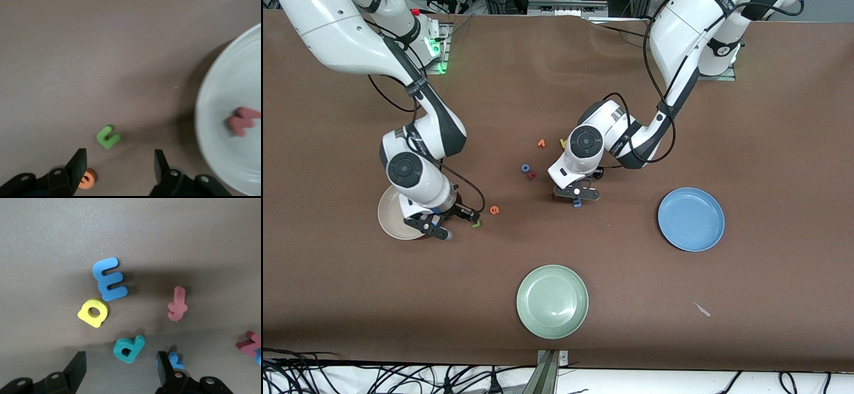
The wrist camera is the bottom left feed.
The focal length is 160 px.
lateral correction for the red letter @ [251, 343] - right
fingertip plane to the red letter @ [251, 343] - 5 mm
